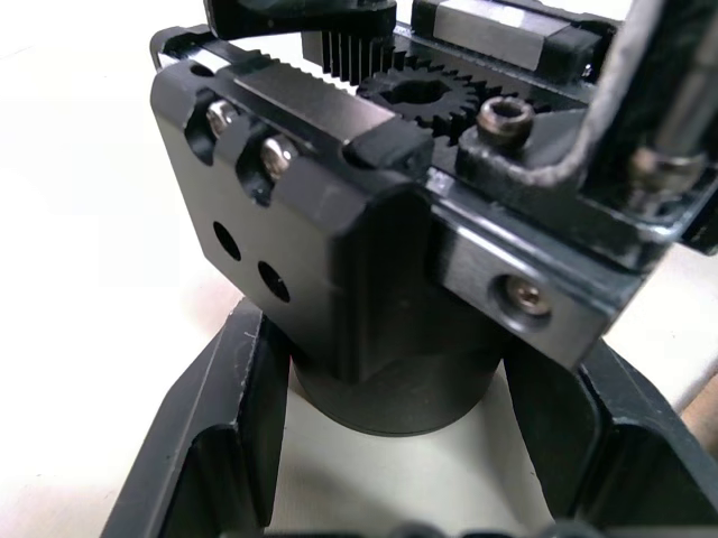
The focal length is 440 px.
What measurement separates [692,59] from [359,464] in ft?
0.26

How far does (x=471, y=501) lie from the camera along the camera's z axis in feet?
0.26

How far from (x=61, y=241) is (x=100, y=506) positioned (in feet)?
0.24

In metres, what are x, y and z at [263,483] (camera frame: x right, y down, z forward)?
(-0.014, 0.032, 0.065)

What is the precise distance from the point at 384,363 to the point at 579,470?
0.03m

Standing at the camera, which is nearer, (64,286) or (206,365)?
(206,365)

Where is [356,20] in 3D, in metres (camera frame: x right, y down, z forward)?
(0.000, -0.039, 0.069)

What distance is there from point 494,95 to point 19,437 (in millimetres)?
106

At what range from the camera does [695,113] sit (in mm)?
29

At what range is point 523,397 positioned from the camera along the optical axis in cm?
7.6

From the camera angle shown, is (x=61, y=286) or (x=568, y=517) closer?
(x=568, y=517)

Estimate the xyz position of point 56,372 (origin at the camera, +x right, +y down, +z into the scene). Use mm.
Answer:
(-65, 23, 95)

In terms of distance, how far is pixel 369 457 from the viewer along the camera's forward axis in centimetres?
8.5

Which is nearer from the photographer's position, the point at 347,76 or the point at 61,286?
the point at 347,76

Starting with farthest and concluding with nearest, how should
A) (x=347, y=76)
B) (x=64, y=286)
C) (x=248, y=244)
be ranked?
(x=64, y=286)
(x=347, y=76)
(x=248, y=244)

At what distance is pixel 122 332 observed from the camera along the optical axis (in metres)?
0.10

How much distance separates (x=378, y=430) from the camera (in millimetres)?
83

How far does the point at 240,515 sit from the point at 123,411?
0.04 metres

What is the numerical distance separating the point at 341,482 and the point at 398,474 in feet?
0.04

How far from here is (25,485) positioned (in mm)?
80

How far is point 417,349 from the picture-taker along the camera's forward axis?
58 mm

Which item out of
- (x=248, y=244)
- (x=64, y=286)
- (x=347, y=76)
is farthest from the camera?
(x=64, y=286)

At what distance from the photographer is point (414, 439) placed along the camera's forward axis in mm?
86
